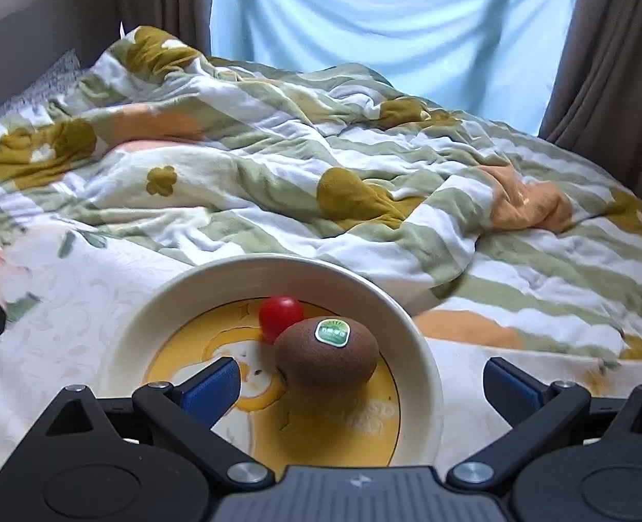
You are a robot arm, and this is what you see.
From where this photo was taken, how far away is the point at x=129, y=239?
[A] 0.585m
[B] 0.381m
A

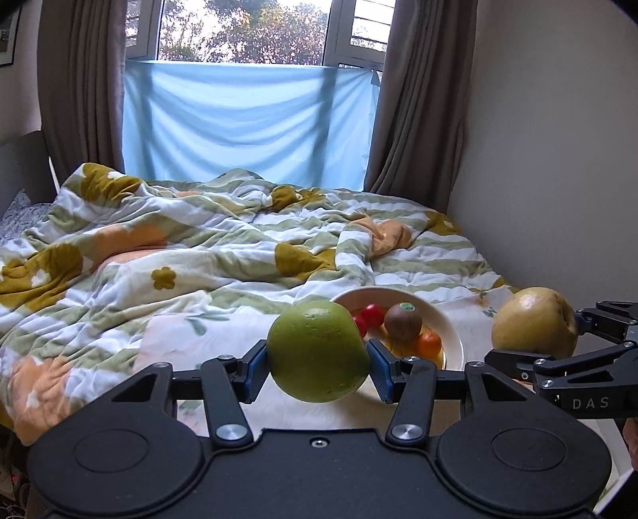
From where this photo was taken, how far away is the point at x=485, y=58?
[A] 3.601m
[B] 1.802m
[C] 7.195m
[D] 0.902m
D

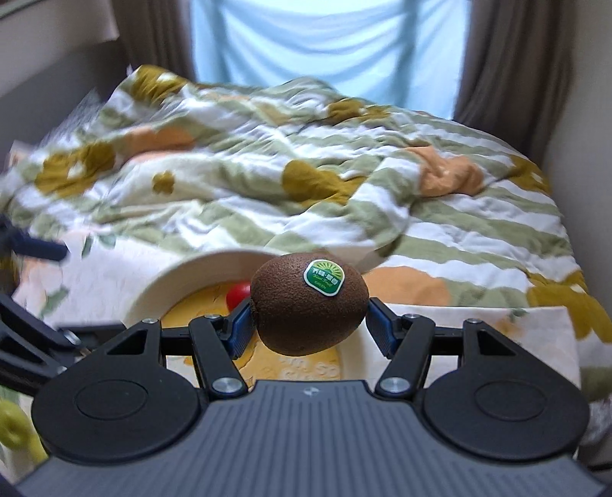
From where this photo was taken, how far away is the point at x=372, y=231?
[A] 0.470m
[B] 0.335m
A

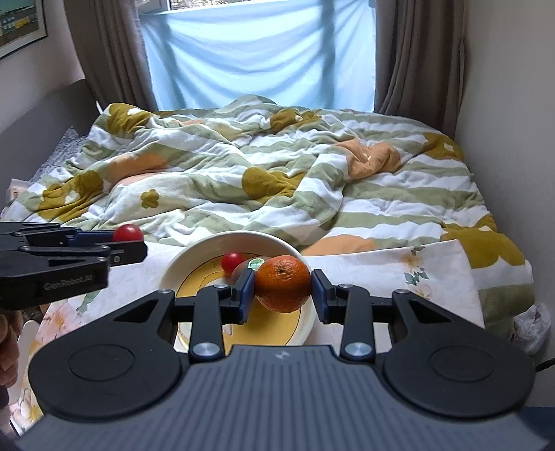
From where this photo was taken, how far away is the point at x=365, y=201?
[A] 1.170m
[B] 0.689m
B

